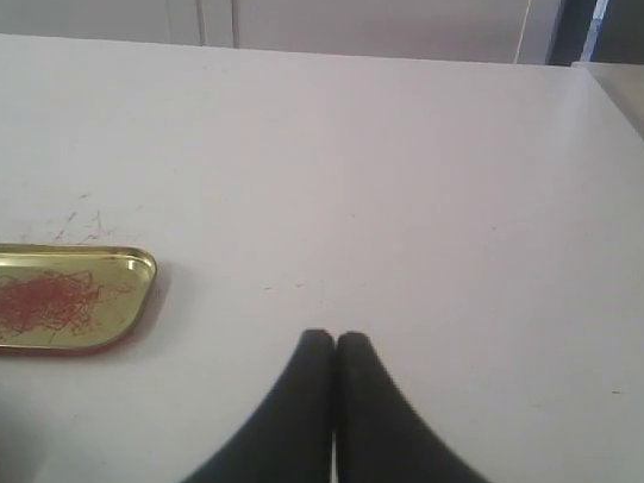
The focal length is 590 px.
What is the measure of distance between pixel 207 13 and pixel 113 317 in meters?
0.647

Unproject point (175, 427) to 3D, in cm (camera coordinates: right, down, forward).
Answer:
(-7.1, 9.0, 29.1)

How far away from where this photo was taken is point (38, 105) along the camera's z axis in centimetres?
56.7

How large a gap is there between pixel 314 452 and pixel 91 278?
1.082 feet

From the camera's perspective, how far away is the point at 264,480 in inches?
2.62

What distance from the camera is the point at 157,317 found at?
13.73 inches

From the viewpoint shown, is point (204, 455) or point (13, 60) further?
point (13, 60)

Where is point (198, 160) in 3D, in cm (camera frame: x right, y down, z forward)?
(-10.3, -6.8, 48.7)

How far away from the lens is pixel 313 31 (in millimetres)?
867

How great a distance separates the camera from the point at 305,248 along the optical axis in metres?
0.397

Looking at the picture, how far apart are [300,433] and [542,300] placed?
1.021 feet

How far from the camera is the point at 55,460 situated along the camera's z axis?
0.278m

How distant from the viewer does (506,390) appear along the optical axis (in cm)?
30.6

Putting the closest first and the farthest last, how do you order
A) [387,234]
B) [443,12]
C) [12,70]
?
[387,234]
[12,70]
[443,12]

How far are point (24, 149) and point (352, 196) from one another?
0.284 meters

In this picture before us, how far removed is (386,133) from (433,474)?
47.4 cm

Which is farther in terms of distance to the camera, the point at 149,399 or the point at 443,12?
the point at 443,12

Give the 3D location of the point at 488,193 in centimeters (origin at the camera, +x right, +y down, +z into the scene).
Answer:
(12.8, -3.7, 44.9)

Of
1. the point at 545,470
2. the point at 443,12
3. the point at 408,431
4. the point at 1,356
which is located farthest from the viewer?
the point at 443,12

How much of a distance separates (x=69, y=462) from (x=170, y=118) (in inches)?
13.60

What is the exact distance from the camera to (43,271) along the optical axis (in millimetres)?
378

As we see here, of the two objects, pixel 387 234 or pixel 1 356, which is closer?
pixel 1 356

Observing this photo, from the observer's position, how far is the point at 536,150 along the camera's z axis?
50.1 cm
